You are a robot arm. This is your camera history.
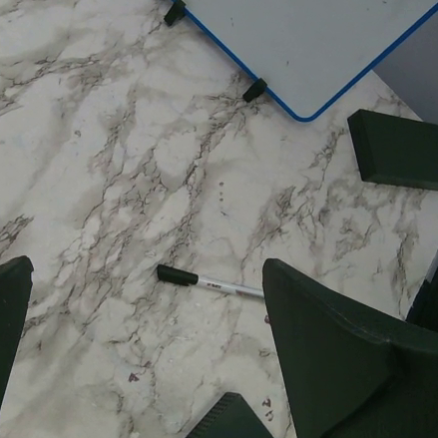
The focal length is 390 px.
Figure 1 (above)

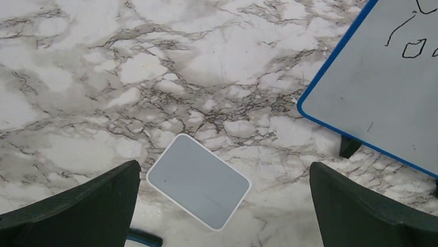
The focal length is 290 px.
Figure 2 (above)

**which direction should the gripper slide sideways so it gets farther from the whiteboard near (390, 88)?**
left

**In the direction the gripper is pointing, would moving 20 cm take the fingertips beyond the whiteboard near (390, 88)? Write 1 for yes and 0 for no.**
1

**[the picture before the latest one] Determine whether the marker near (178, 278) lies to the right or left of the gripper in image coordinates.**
right

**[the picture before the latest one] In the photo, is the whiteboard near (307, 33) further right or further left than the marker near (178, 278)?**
right

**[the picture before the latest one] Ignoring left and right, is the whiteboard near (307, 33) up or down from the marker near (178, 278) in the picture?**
up

